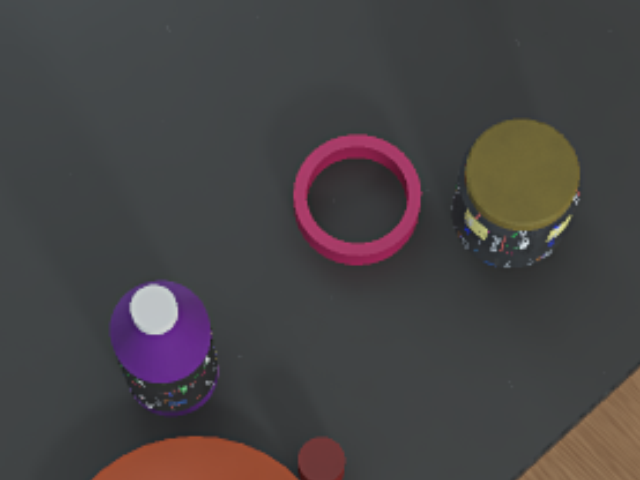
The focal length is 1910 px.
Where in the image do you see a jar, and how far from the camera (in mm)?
[516,192], 1344 mm

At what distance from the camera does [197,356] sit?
4.193ft

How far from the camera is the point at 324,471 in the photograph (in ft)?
4.406

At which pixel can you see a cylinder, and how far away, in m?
[322,465], 1.344 m

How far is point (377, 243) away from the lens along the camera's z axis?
1.409 metres

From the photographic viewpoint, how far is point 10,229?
143.6 cm

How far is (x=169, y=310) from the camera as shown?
4.049ft

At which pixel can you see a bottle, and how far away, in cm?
(165, 347), 125.8 cm

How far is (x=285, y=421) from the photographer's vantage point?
139.2 centimetres

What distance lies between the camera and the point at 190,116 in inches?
57.64
